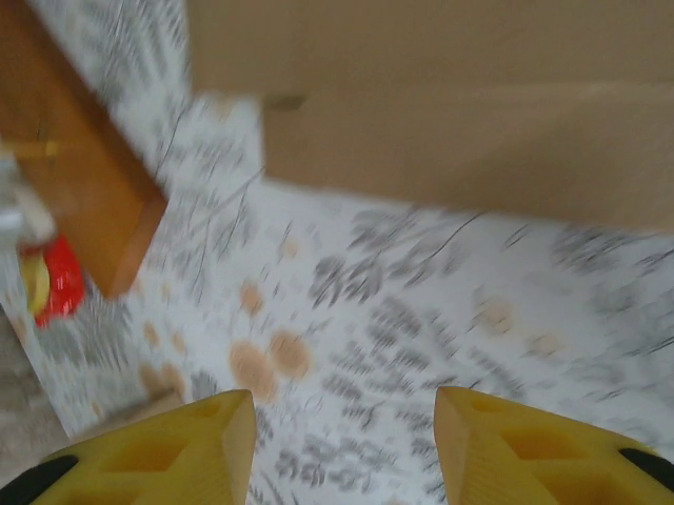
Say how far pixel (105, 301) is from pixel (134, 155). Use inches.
approx. 6.5 inches

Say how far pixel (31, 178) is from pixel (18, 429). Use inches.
approx. 19.2 inches

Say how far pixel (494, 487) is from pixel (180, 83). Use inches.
approx. 8.8 inches

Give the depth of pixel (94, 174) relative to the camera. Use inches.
approx. 10.3 inches

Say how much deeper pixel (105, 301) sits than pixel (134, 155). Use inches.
approx. 4.0 inches

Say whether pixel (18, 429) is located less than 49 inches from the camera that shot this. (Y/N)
Y

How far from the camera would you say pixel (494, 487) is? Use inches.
approx. 2.4 inches

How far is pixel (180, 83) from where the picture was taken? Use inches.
approx. 8.4 inches

